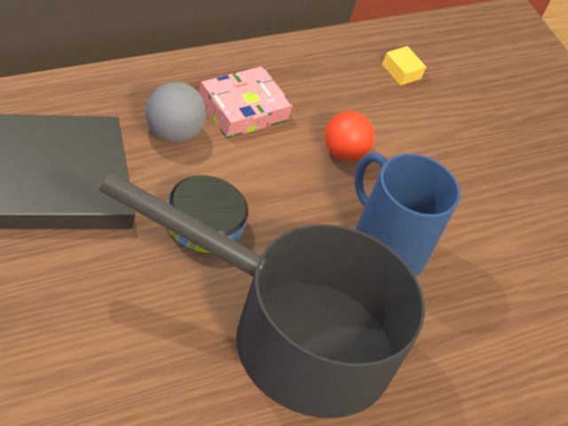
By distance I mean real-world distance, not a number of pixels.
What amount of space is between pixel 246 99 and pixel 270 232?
6.84 inches

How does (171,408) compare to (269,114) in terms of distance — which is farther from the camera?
(269,114)

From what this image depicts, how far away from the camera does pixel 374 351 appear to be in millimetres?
1383

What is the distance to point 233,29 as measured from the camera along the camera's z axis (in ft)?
7.078

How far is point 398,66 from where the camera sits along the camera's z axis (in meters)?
1.659

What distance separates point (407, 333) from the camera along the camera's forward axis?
134.3cm

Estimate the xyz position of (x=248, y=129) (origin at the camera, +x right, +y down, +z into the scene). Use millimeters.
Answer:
(-40, -96, 1543)

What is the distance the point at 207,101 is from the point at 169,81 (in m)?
0.058

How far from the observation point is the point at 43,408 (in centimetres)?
124.9

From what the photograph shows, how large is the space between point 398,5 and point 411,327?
166.4 centimetres

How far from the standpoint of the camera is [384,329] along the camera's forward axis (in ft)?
4.595

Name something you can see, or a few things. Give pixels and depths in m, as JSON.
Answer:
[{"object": "box", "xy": [244, 101], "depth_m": 1.540}, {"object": "block", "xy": [404, 66], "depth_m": 1.660}]

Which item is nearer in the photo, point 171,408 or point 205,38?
point 171,408

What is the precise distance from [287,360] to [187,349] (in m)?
0.119

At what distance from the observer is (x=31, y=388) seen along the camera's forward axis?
126.0 centimetres

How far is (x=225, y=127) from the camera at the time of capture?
152.5 centimetres

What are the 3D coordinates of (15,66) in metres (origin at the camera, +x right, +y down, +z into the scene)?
(-0.396, -0.216, 1.995)

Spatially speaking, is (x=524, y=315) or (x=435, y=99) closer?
(x=524, y=315)
